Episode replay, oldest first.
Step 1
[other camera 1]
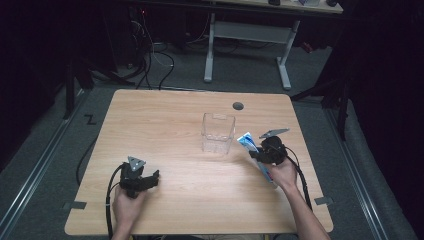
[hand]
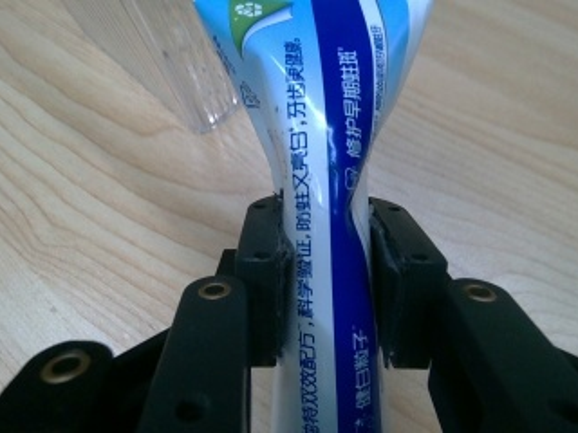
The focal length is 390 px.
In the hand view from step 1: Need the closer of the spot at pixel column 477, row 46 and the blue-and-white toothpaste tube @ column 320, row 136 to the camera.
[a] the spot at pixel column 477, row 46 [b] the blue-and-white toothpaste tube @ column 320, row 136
b
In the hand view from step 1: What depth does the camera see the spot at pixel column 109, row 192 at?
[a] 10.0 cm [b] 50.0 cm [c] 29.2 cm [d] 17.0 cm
d
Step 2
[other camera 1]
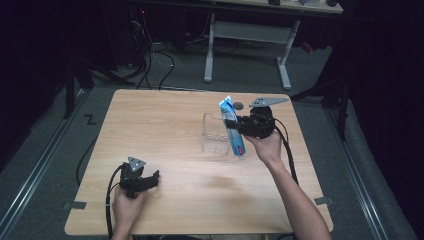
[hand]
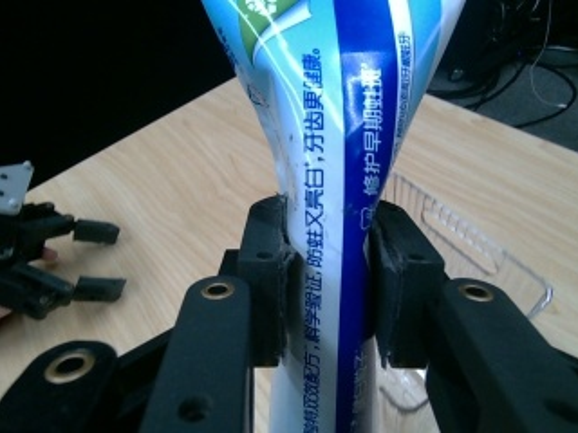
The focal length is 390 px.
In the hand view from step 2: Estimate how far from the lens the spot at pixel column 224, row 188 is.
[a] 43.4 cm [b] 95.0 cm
a
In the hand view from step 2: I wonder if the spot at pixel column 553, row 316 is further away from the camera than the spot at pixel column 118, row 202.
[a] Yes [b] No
b
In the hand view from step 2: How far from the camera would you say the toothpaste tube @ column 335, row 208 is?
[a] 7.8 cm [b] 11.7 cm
a
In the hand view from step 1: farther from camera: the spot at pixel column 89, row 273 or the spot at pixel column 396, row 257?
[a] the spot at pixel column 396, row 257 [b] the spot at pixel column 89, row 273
b
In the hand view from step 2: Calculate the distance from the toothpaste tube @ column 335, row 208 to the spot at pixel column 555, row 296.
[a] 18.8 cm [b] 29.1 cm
b
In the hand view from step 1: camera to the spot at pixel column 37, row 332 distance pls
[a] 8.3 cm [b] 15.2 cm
b
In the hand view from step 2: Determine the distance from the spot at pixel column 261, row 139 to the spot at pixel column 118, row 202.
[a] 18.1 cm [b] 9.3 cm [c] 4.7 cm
a
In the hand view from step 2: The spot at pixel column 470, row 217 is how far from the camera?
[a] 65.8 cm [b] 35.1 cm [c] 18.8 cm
b
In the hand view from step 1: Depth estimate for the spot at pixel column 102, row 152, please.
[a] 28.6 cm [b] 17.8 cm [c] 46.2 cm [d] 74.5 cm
b
